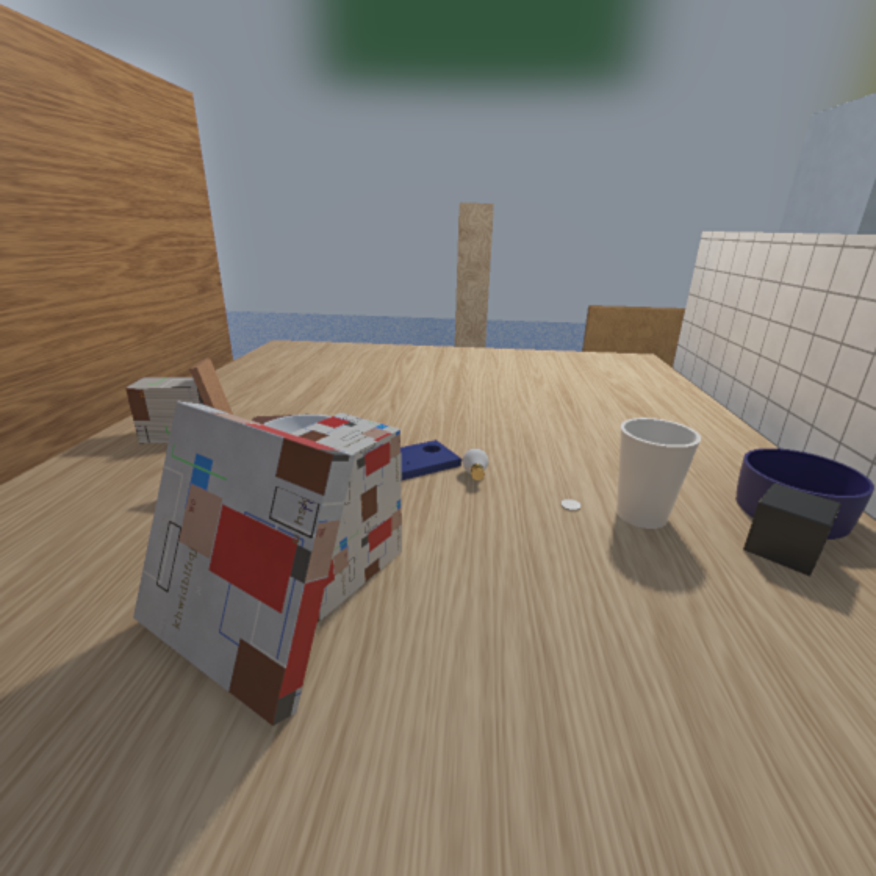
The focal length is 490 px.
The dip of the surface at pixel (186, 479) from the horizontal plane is 67°.
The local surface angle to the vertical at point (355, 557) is 0°.
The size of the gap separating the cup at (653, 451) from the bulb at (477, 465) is 12.9 centimetres.
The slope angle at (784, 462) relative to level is 88°.
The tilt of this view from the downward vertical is 66°.
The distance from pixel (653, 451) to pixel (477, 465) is 17.3 centimetres.
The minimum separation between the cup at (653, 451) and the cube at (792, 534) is 5.6 centimetres.
